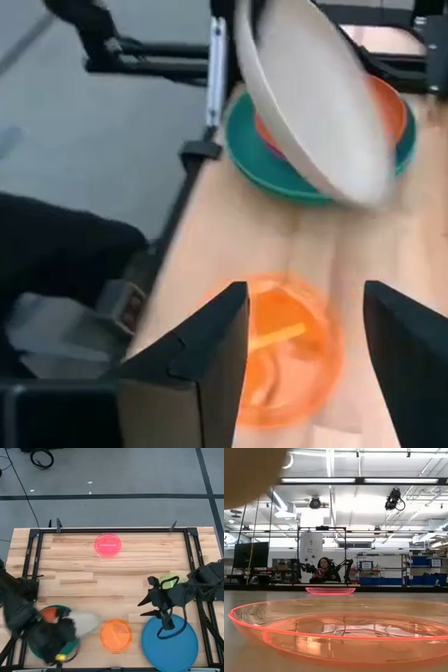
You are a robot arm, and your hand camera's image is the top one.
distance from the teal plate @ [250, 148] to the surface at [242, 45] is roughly 24.8cm
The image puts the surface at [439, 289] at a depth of 41.3cm.
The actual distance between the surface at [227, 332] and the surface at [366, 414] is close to 35.1cm.
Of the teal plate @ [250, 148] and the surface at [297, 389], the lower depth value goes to the surface at [297, 389].
